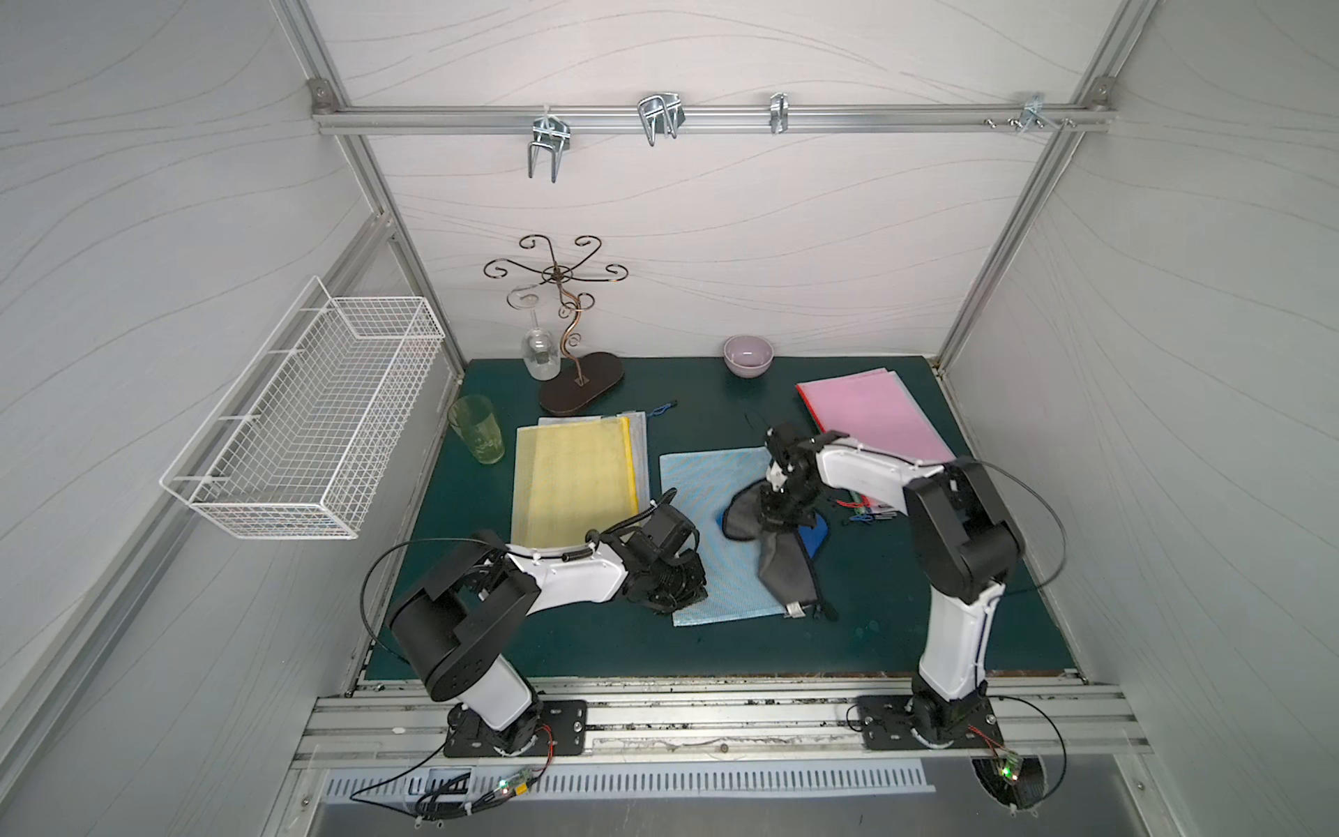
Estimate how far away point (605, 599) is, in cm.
63.3
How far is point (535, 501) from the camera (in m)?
0.997
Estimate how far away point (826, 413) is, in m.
1.141
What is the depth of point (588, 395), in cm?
115.5
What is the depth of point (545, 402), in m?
1.136
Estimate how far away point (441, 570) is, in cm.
48.2
